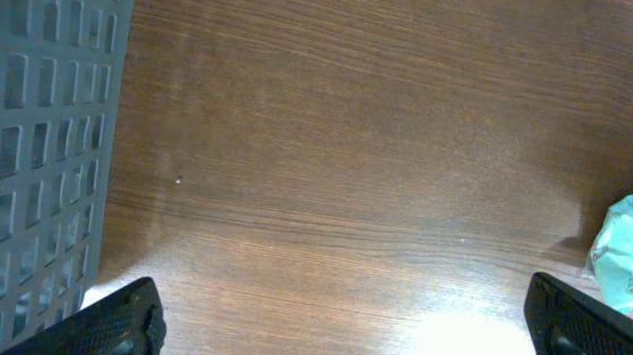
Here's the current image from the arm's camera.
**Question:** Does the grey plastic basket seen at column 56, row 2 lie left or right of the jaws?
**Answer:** left

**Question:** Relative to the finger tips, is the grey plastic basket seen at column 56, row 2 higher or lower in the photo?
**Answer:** higher

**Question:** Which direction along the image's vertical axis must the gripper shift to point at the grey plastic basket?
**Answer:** up

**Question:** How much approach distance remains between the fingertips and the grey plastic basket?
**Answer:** roughly 16.3 cm

